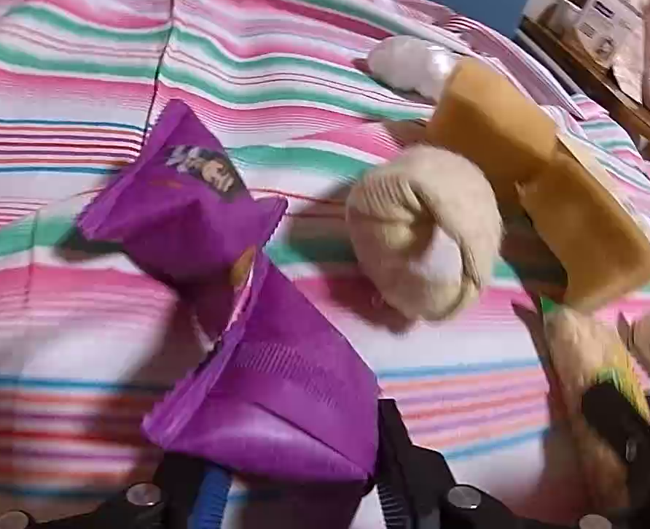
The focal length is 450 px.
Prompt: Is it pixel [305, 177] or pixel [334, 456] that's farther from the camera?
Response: pixel [305, 177]

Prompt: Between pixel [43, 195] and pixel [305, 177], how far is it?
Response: 10.3 cm

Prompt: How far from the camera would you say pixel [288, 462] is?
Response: 8.5 cm

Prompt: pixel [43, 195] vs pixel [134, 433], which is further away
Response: pixel [43, 195]

